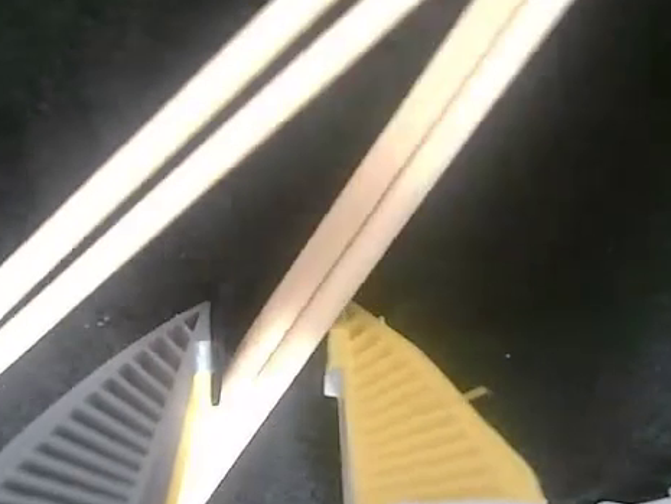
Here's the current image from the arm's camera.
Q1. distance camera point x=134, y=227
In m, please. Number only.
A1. 0.115

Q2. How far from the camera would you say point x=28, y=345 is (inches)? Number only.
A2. 4.9

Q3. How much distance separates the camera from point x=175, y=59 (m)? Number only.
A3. 0.103

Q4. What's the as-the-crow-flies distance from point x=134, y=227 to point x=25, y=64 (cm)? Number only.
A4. 3.2

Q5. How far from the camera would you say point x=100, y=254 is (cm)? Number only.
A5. 11.7

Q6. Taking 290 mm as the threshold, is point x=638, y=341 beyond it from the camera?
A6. No.

